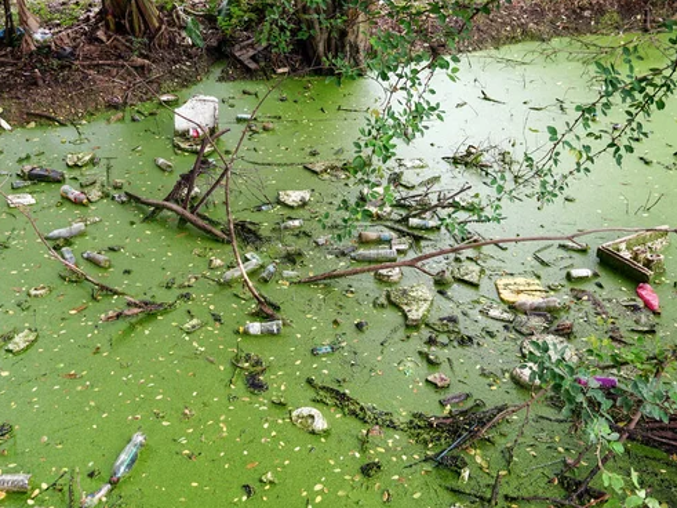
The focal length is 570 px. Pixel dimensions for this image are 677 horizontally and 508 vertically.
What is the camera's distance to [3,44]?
4081 mm

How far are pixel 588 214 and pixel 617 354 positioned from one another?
5.25 ft

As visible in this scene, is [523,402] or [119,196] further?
[119,196]

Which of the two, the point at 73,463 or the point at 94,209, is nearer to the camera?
the point at 73,463

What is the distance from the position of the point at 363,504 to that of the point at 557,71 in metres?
3.95

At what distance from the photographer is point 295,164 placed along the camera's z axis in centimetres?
342

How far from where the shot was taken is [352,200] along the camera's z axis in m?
3.12

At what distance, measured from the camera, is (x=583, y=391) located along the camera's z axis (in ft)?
6.32

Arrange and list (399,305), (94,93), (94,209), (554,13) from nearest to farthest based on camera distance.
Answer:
(399,305), (94,209), (94,93), (554,13)

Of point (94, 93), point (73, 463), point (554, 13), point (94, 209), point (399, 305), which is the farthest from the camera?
point (554, 13)

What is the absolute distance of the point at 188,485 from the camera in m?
1.73

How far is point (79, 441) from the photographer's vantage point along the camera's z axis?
1849 mm

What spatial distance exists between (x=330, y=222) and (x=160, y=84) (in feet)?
6.61

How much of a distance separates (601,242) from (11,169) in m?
3.25

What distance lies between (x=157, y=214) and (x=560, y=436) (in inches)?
83.6

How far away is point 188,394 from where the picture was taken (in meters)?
2.02

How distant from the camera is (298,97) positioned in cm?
417

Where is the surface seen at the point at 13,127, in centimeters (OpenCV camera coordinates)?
(-211, -82, 357)

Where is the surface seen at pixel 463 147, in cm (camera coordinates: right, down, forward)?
(79, -68, 365)

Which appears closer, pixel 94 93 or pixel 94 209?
pixel 94 209

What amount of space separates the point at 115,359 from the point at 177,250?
72 cm

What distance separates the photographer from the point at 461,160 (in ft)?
11.4

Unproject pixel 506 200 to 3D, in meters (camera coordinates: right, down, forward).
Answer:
(0.92, -0.29, 3.15)
